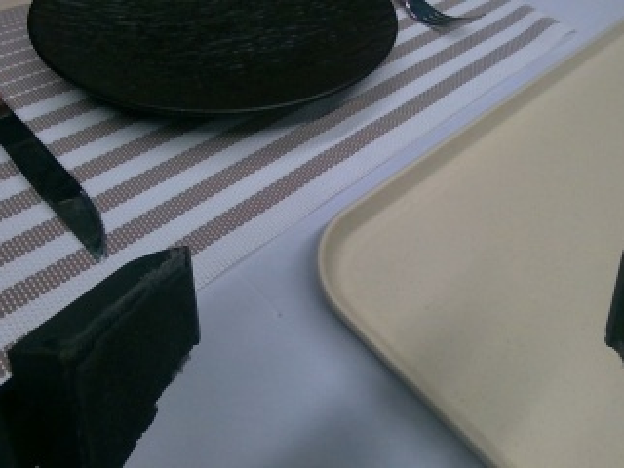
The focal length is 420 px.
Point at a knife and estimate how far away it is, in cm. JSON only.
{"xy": [59, 190], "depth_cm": 18.8}
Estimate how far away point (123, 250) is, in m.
0.177
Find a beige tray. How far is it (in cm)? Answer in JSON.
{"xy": [621, 160], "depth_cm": 24.2}
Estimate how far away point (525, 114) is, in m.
0.256
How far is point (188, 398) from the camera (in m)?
0.146
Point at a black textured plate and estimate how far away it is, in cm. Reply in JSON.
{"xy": [190, 57], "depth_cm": 24.3}
